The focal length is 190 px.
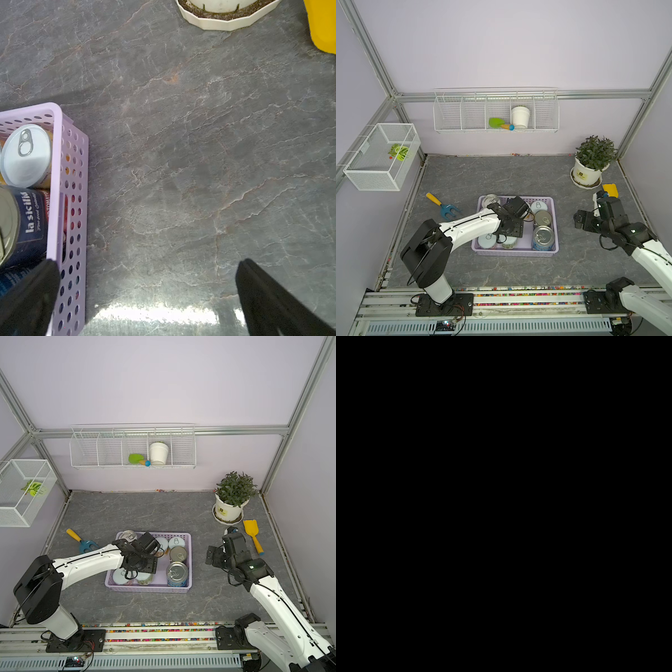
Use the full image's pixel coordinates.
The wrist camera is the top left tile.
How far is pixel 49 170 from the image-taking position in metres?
0.204

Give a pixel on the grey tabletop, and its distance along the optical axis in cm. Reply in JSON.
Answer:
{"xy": [195, 146], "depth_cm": 25.3}

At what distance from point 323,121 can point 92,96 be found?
304mm

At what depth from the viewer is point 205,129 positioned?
255mm

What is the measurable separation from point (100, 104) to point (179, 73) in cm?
12.5

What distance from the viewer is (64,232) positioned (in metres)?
0.202

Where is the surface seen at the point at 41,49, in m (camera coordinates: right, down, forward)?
(-0.229, -0.201, 0.315)

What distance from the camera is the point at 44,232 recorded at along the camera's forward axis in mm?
177

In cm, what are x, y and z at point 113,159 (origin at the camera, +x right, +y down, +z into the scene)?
(-7.8, -1.2, 26.3)

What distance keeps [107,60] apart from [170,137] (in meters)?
0.162

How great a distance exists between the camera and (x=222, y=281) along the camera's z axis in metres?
0.223

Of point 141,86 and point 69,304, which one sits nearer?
point 69,304

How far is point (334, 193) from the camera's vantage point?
22.7cm

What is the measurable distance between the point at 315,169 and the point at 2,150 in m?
0.367

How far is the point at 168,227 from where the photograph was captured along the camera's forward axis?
0.239 meters

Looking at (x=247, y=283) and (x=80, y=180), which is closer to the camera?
(x=247, y=283)

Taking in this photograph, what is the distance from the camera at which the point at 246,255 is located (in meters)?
0.225
